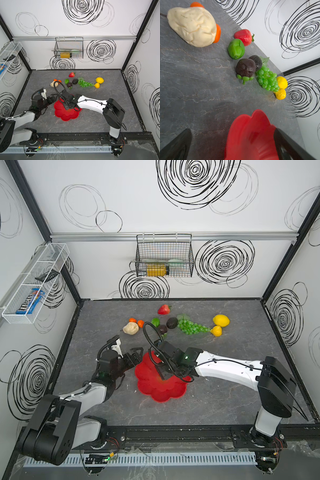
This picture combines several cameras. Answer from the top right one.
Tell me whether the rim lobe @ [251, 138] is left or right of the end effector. right
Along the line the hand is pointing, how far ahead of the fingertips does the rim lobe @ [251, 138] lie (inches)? 3.4 in
